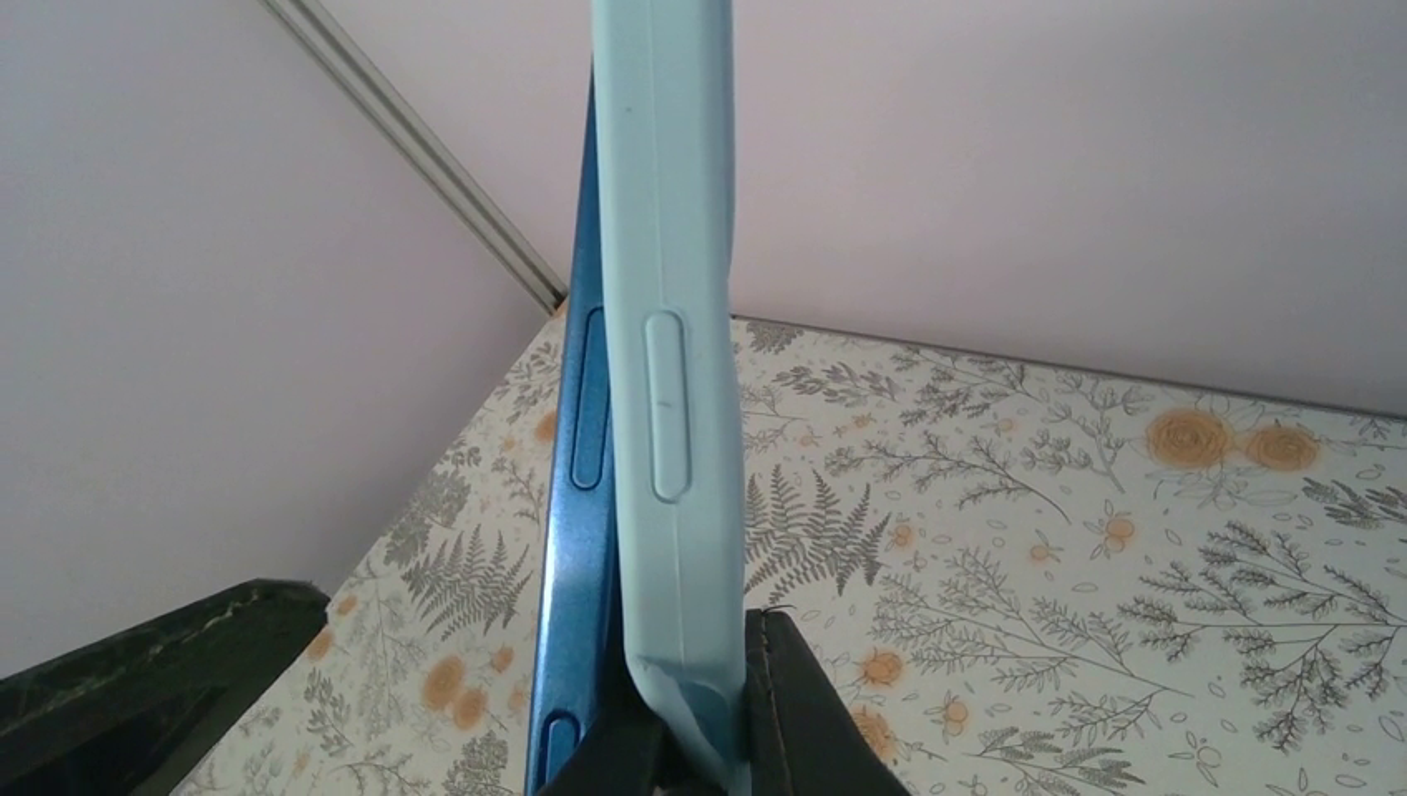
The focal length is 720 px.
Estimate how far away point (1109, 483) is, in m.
0.393
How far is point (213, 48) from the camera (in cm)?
56.9
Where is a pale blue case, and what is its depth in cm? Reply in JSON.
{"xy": [661, 40], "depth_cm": 6.4}
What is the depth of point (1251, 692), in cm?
31.0
